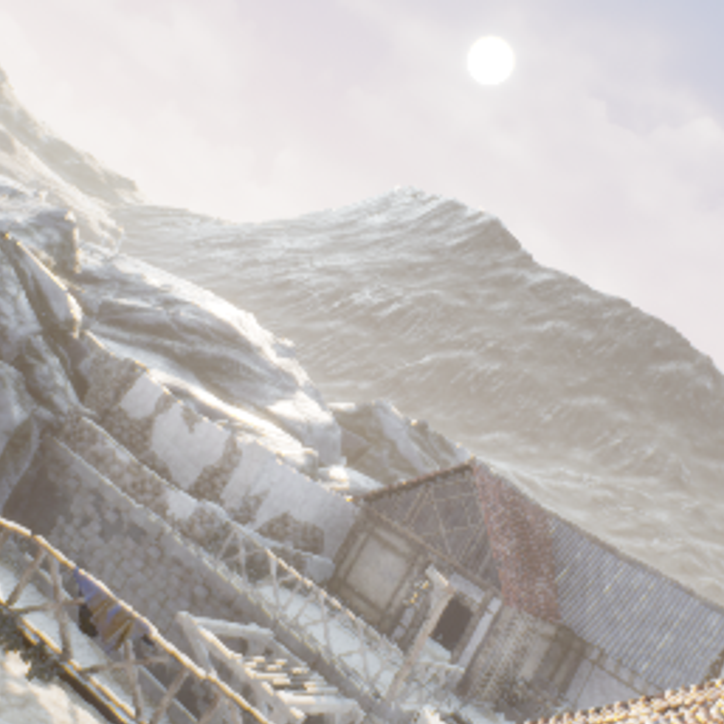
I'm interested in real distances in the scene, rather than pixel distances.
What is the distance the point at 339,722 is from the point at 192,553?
6417 millimetres

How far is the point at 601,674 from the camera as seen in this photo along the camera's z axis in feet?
97.5

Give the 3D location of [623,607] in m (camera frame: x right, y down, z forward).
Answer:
(8.75, 8.07, 30.41)

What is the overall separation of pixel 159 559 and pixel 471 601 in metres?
9.06

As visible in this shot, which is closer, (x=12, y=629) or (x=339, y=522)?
(x=12, y=629)

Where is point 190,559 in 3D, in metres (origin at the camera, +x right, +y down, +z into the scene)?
(-4.50, 5.15, 24.44)

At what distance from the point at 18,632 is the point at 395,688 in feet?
34.7

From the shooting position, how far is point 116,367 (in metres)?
30.3

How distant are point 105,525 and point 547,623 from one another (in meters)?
14.1

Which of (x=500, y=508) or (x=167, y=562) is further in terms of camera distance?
(x=500, y=508)

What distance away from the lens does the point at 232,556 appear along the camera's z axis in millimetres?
25358

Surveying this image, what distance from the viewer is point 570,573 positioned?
31583 mm

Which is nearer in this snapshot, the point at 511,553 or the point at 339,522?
the point at 511,553

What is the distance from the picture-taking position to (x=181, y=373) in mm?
38143

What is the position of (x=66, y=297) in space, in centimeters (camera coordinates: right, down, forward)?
(-1021, -232, 3146)

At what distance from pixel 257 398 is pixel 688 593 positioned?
19.6m

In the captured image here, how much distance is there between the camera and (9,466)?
27.2 metres

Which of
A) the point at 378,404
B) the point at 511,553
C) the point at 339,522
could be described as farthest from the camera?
the point at 378,404

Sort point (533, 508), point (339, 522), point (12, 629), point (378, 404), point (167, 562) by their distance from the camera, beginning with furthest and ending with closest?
point (378, 404) → point (533, 508) → point (339, 522) → point (167, 562) → point (12, 629)

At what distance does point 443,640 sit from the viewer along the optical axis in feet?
108

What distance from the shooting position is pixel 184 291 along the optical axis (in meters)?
44.8

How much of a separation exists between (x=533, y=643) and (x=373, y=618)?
528 centimetres

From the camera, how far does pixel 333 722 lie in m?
20.2
